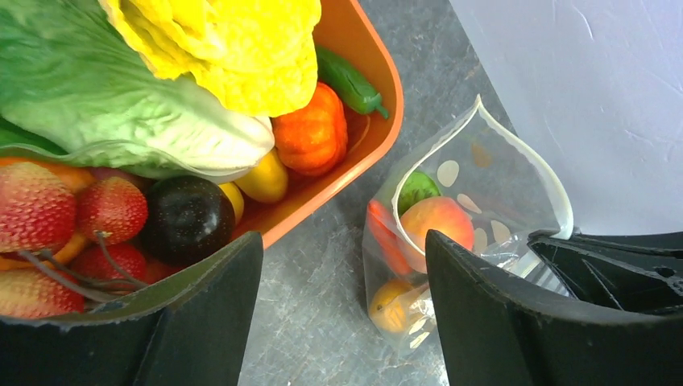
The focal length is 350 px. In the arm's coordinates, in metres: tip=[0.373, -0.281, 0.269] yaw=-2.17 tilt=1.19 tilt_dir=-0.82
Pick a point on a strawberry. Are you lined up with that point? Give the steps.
Strawberry: at (36, 197)
Spot straight below the gripper: (226, 265)
Error right in the image ~ -0.117 m
Error up in the image ~ 0.017 m
Image right, in the arm's axes = (cos(yaw), sin(yaw)) = (cos(-2.17), sin(-2.17)) = (-0.564, -0.826)
Image up, in the arm's axes = (-sin(yaw), cos(yaw)) = (0.826, -0.564)
Move = error right * image right + error up * image up = -0.117 * (-0.564, -0.826) + 0.017 * (0.826, -0.564) = (0.080, 0.087) m
New position = tip + move = (0.373, -0.281) + (0.080, 0.087) = (0.453, -0.194) m
Length of the move = sqrt(0.080**2 + 0.087**2) = 0.118 m
Lined up (within 0.02 m)? 0.118 >= 0.02, so no
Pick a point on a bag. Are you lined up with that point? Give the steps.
Bag: at (473, 188)
Spot straight below the gripper: (226, 265)
Error right in the image ~ 0.189 m
Error up in the image ~ 0.067 m
Image right, in the arm's axes = (cos(yaw), sin(yaw)) = (cos(-2.17), sin(-2.17)) = (-0.564, -0.826)
Image up, in the arm's axes = (-sin(yaw), cos(yaw)) = (0.826, -0.564)
Move = error right * image right + error up * image up = 0.189 * (-0.564, -0.826) + 0.067 * (0.826, -0.564) = (-0.051, -0.194) m
New position = tip + move = (0.373, -0.281) + (-0.051, -0.194) = (0.322, -0.475) m
Length of the move = sqrt((-0.051)**2 + (-0.194)**2) = 0.201 m
Lined up (within 0.02 m)? 0.201 >= 0.02, so no
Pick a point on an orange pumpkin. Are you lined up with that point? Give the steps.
Orange pumpkin: at (309, 130)
Spot straight below the gripper: (226, 265)
Error right in the image ~ 0.029 m
Error up in the image ~ 0.101 m
Image right, in the arm's axes = (cos(yaw), sin(yaw)) = (cos(-2.17), sin(-2.17)) = (-0.564, -0.826)
Image up, in the arm's axes = (-sin(yaw), cos(yaw)) = (0.826, -0.564)
Move = error right * image right + error up * image up = 0.029 * (-0.564, -0.826) + 0.101 * (0.826, -0.564) = (0.067, -0.081) m
New position = tip + move = (0.373, -0.281) + (0.067, -0.081) = (0.440, -0.362) m
Length of the move = sqrt(0.067**2 + (-0.081)**2) = 0.105 m
Lined up (within 0.02 m)? 0.105 >= 0.02, so no
